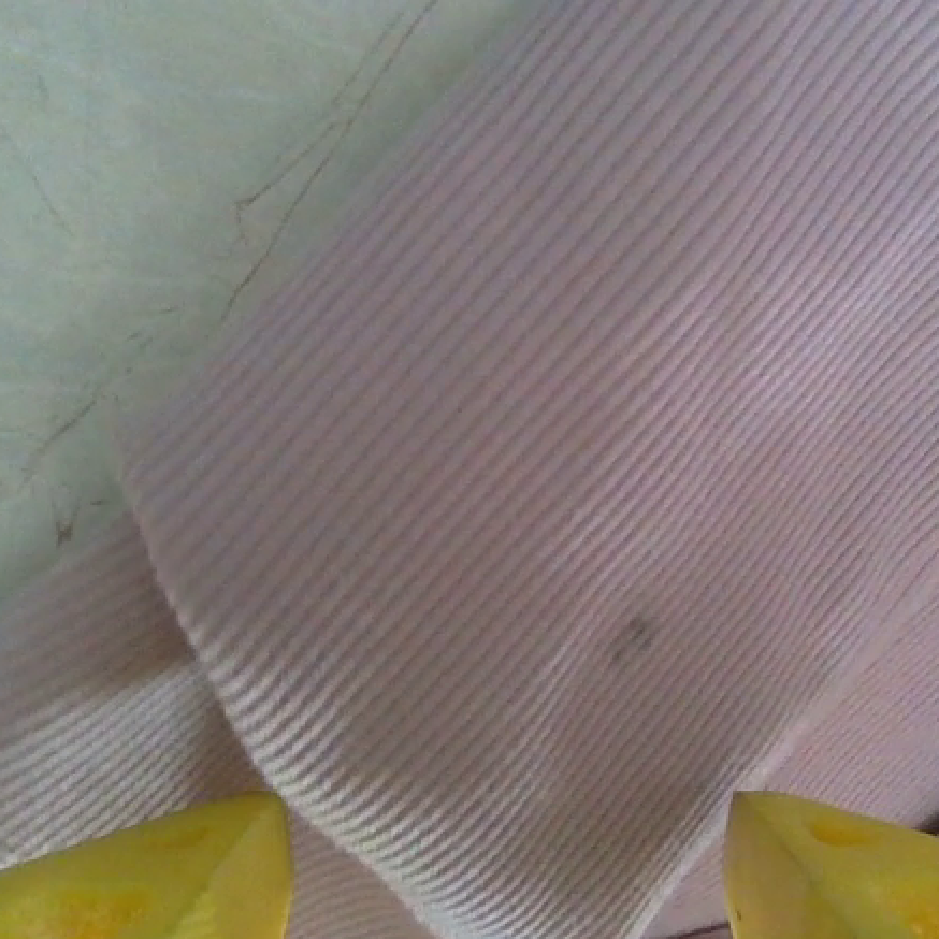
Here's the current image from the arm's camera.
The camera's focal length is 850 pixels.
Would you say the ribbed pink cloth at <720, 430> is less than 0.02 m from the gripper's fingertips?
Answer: No
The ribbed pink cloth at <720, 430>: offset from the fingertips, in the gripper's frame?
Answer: 0.024 m to the right / 0.040 m up / 0.020 m forward
